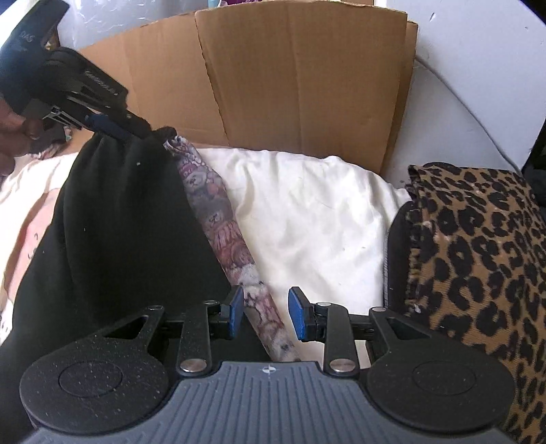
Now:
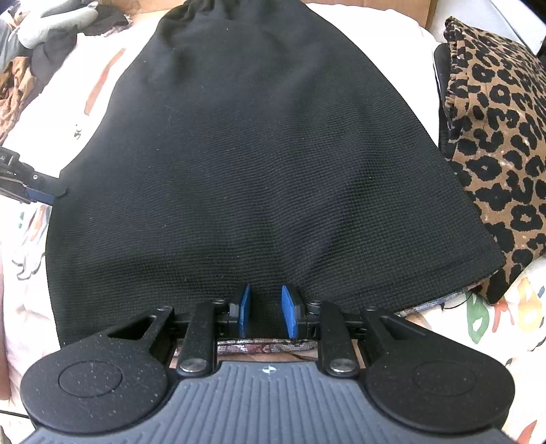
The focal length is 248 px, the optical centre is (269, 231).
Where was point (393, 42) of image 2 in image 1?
[329, 230]
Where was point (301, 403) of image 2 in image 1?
on the gripper
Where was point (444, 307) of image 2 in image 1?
out of view
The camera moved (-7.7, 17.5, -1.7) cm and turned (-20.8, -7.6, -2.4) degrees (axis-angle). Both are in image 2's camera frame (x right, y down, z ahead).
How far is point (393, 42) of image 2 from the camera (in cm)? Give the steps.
In image 1: (329, 230)
Lens distortion: too large to triangulate
Depth ≈ 23.3 cm
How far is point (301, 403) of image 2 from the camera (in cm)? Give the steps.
In image 1: it moves with the camera, so can't triangulate
Depth ≈ 4.5 cm
